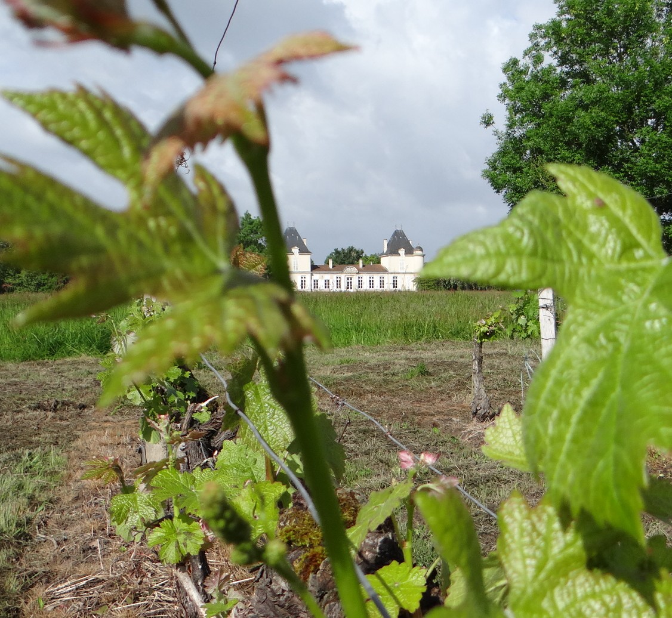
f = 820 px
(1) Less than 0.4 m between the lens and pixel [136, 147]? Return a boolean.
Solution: True
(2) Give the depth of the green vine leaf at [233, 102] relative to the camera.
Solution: 0.254 m
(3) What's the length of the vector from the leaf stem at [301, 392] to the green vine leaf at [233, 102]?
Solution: 0.093 m
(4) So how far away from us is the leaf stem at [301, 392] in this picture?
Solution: 0.260 m
